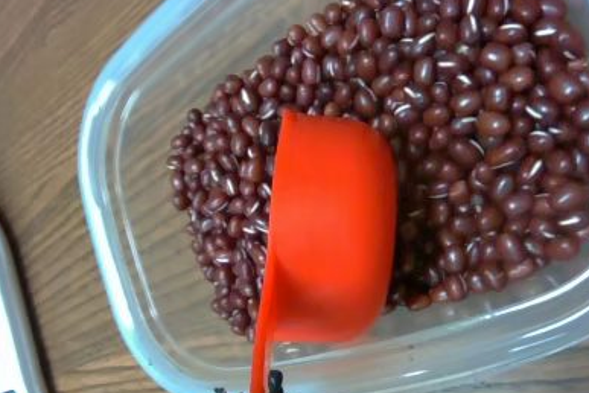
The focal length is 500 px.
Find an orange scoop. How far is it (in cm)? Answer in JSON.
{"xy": [332, 197], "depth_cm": 10.9}
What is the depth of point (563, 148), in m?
0.116
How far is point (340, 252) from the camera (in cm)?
10.9
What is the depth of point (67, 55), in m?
0.291
